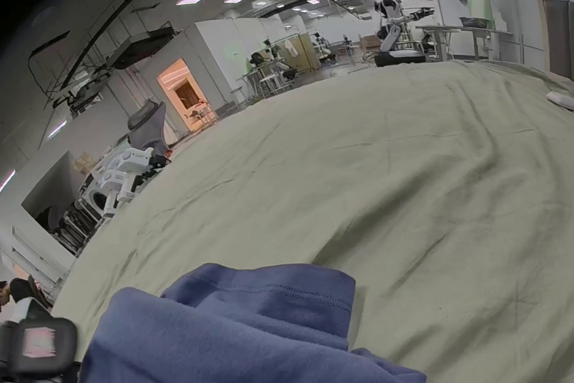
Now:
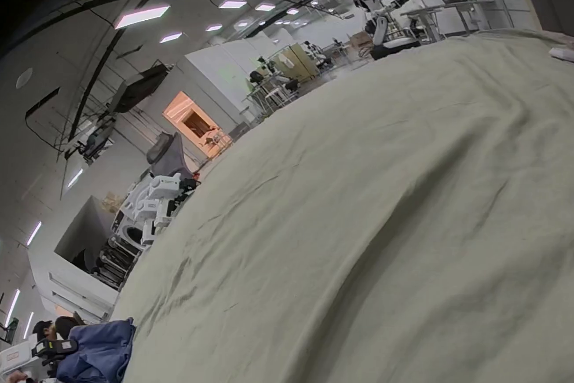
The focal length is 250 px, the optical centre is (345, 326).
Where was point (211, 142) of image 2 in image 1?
[196, 116]
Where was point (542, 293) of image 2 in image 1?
[442, 369]
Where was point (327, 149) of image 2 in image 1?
[286, 161]
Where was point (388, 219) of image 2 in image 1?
[313, 258]
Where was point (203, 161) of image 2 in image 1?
[184, 134]
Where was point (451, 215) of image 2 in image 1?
[374, 266]
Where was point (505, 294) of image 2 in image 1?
[403, 365]
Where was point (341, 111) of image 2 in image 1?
[315, 118]
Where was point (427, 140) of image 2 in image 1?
[381, 171]
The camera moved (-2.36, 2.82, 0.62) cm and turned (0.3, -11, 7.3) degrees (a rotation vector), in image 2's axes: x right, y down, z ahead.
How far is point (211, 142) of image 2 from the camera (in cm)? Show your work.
Same point in image 1: (196, 116)
Lens distortion: too large to triangulate
Depth ≈ 473.6 cm
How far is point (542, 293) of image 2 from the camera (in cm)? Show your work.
Same point in image 1: (442, 369)
Lens distortion: too large to triangulate
Depth ≈ 9.0 cm
